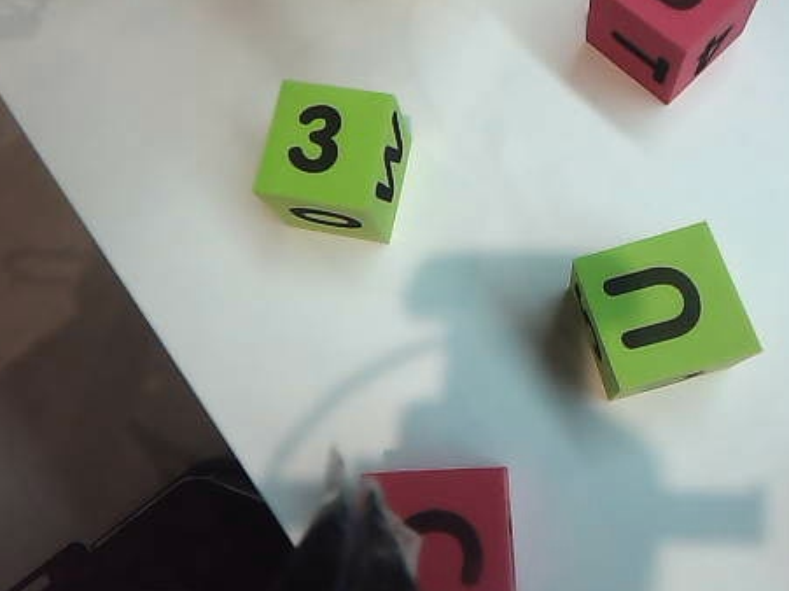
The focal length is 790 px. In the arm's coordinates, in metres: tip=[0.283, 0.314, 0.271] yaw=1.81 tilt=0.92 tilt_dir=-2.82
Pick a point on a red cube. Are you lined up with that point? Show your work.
Red cube: pixel (457, 507)
Where the gripper would land, going straight down: (471, 506)
Offset right in the picture: about -0.005 m
Offset up in the picture: about 0.000 m
Picture right, in the arm's axes = (cos(yaw), sin(yaw)) = (cos(1.81), sin(1.81)) = (-0.237, 0.972)
Picture up, in the arm's axes = (-sin(yaw), cos(yaw)) = (-0.972, -0.237)
Move = offset right * picture right + offset up * picture up = -0.005 * (-0.237, 0.972) + 0.000 * (-0.972, -0.237) = (0.001, -0.005) m
Target = tip + move = (0.283, 0.314) + (0.001, -0.005) = (0.284, 0.309) m
Distance to move = sqrt(0.001^2 + (-0.005)^2) = 0.005 m
Lined up (within 0.02 m)? 0.005 < 0.02, so yes
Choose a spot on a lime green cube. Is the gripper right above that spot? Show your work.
Lime green cube: pixel (340, 142)
Where the gripper would land, going straight down: (471, 506)
Offset right in the picture: about -0.053 m
Offset up in the picture: about 0.137 m
Picture right, in the arm's axes = (cos(yaw), sin(yaw)) = (cos(1.81), sin(1.81)) = (-0.237, 0.972)
Picture up, in the arm's axes = (-sin(yaw), cos(yaw)) = (-0.972, -0.237)
Move = offset right * picture right + offset up * picture up = -0.053 * (-0.237, 0.972) + 0.137 * (-0.972, -0.237) = (-0.121, -0.084) m
Target = tip + move = (0.283, 0.314) + (-0.121, -0.084) = (0.162, 0.230) m
Distance to move = sqrt((-0.121)^2 + (-0.084)^2) = 0.147 m
Lined up (within 0.02 m)? 0.147 >= 0.02, so no
